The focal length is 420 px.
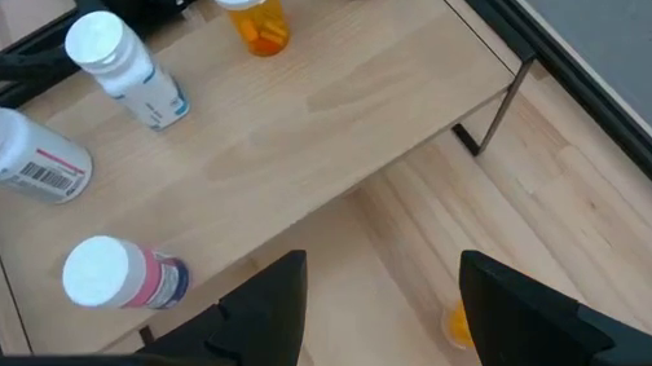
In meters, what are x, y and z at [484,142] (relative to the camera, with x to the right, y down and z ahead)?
(0.167, -0.042, 0.435)

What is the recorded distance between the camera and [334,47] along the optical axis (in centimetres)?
34.8

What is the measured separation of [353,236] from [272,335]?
14.62 inches

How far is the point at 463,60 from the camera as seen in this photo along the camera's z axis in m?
0.33

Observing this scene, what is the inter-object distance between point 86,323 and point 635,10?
1799 millimetres

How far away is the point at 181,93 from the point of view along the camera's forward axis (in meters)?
0.34

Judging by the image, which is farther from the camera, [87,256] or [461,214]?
[461,214]

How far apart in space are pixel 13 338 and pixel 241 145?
203 millimetres

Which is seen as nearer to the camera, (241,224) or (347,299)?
(241,224)

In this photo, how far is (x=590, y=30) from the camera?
1.40 m

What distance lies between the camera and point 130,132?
35.0 cm

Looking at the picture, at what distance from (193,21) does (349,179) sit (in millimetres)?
377

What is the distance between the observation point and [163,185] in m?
0.33

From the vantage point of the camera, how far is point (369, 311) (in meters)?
0.41

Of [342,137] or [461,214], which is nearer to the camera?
[342,137]

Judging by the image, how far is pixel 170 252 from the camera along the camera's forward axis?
31.3 centimetres

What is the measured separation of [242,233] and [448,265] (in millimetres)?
219

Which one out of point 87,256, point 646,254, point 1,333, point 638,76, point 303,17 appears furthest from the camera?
point 638,76

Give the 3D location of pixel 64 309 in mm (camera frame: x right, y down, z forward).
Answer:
(-190, 92, 310)

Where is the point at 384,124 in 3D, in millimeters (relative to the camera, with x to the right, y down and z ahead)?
(45, -44, 318)

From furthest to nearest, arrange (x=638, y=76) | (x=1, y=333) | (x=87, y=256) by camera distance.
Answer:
1. (x=638, y=76)
2. (x=1, y=333)
3. (x=87, y=256)

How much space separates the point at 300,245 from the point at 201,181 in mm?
155

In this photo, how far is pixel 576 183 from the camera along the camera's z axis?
42.3cm
